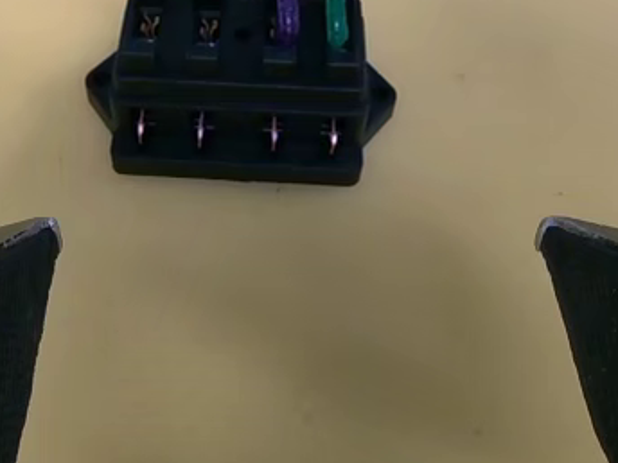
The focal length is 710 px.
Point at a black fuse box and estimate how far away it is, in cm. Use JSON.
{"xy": [227, 85], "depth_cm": 16.7}
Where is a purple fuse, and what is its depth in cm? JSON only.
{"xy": [288, 31], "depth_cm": 17.0}
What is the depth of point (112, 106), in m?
0.173
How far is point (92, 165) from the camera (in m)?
0.187
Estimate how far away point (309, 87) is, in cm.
16.7
